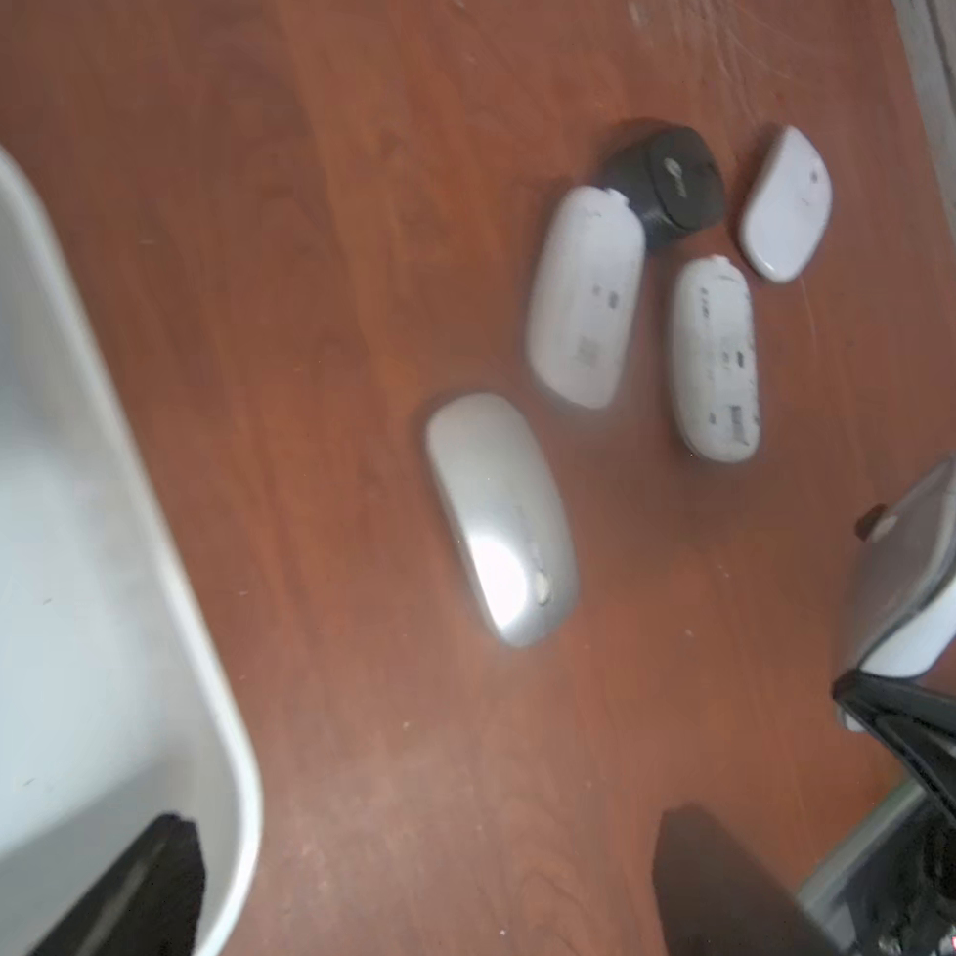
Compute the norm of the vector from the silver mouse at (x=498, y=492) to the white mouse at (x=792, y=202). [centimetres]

30.2

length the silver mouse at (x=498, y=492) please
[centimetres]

11.0

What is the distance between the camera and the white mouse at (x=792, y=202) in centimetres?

43.2

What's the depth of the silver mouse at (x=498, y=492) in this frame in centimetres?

29.6

